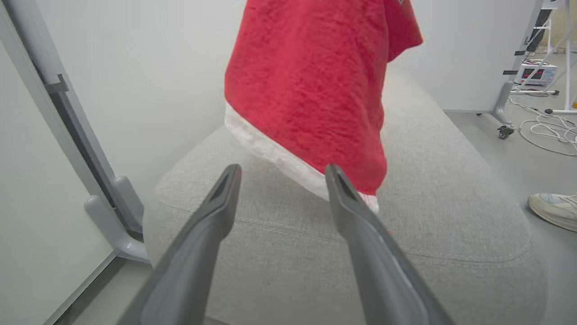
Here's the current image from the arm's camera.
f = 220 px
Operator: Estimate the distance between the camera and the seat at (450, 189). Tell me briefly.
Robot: 26.5 cm or so.
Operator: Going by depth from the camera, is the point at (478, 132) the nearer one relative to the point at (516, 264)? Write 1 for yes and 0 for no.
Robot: 0
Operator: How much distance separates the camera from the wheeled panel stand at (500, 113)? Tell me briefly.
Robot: About 116.6 cm.
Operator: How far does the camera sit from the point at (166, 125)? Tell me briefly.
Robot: Depth: 70.6 cm.
